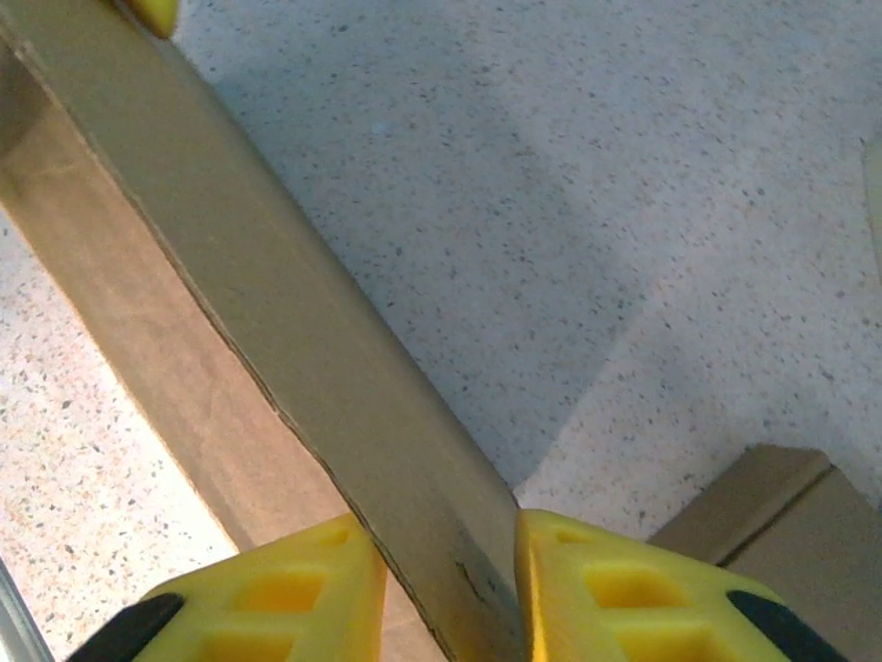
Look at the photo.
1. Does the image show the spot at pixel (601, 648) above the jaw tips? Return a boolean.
false
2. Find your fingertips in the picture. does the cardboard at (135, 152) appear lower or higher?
higher
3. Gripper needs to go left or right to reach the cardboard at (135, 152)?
left
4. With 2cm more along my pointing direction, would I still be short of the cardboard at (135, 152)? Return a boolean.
true
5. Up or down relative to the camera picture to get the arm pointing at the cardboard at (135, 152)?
up
